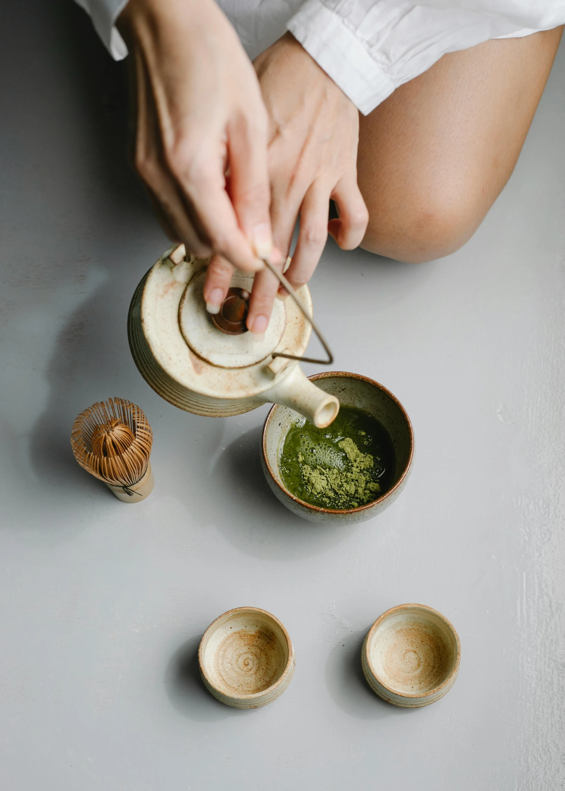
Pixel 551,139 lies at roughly 1.015 meters from the camera.
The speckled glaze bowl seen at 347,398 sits 0.823 meters from the camera.
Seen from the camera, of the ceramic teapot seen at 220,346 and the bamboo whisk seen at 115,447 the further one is the bamboo whisk.
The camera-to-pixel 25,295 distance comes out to 0.908 meters.
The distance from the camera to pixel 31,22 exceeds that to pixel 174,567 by 0.232 meters.
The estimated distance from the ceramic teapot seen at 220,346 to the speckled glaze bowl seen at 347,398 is 0.198 meters.
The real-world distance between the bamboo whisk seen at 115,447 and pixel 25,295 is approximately 0.232 meters.
